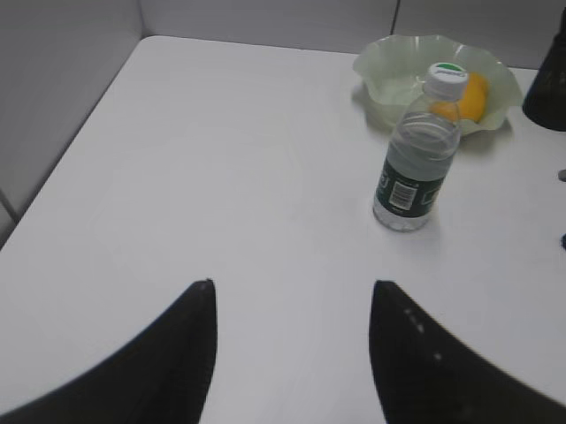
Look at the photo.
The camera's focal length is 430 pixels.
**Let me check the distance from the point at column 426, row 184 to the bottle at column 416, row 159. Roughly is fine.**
1 inch

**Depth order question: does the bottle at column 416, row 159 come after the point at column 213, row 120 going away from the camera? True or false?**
False

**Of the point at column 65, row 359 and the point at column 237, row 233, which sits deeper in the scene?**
The point at column 237, row 233

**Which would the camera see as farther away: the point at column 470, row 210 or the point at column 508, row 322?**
The point at column 470, row 210

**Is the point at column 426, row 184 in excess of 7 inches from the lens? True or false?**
True

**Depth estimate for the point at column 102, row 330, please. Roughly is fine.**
14 inches

